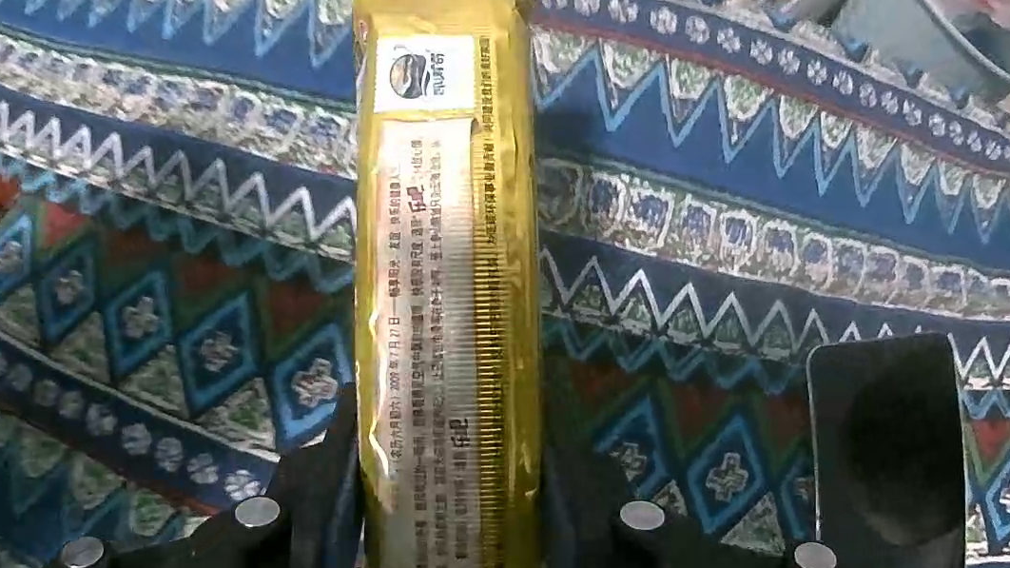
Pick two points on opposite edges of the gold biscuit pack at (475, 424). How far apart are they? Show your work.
Real span ≈ 3.1 cm
Edges: (358, 426), (540, 424)
Span in the image = √((540 − 358)² + (426 − 424)²) = 182 px
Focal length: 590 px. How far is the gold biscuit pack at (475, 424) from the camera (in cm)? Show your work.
Distance = focal length × real span ÷ span in the image = 590 × 3.1 ÷ 182 = 10.0 cm
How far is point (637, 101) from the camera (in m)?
0.21
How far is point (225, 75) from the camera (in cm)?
22.1
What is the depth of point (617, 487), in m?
0.09
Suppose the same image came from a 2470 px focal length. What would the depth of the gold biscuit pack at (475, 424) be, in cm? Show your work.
Distance = focal length × real span ÷ span in the image = 2470 × 3.1 ÷ 182 = 42.1 cm
